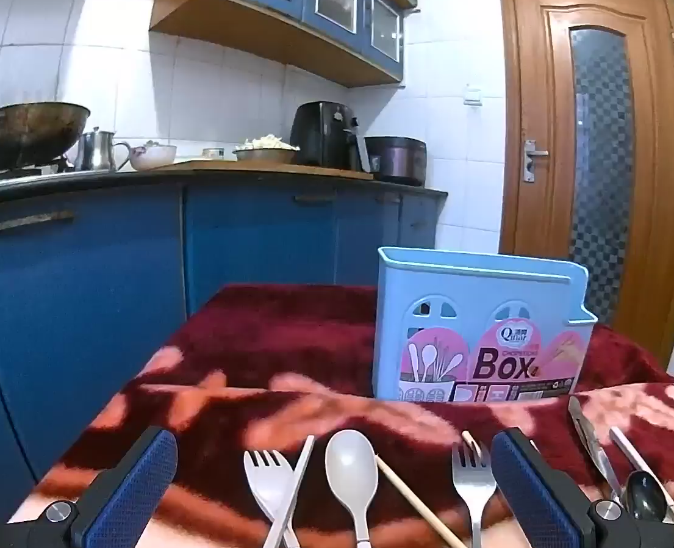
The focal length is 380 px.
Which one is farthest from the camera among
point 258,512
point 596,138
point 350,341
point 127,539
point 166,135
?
point 596,138

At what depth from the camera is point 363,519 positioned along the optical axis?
0.472 feet

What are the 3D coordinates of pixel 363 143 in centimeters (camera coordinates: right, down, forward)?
(9.3, -46.1, 127.4)

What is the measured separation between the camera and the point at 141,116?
38.39 inches

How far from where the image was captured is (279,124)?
1.457m

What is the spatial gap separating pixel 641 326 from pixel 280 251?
1426 millimetres

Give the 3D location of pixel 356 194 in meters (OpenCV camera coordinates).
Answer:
(0.056, -0.230, 1.079)

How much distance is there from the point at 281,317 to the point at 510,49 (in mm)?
1588

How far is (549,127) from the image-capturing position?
1294mm

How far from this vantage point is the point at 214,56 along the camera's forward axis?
1135 mm

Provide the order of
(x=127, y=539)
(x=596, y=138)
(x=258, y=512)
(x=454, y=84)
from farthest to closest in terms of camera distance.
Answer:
1. (x=454, y=84)
2. (x=596, y=138)
3. (x=258, y=512)
4. (x=127, y=539)

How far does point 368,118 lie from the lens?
1.755 metres

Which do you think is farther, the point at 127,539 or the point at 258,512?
the point at 258,512

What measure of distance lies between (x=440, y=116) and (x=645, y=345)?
1.328 metres

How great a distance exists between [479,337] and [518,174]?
1.403 meters

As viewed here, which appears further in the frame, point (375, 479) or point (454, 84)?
point (454, 84)

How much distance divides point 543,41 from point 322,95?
41.16 inches

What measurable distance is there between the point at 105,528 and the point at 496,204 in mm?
1646

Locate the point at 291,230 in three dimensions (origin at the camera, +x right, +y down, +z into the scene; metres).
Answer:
(-0.106, -0.101, 0.876)

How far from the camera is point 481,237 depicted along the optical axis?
154.8 cm

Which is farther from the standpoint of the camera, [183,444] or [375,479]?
[183,444]

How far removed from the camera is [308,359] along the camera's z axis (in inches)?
13.40

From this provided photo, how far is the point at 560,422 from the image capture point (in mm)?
228
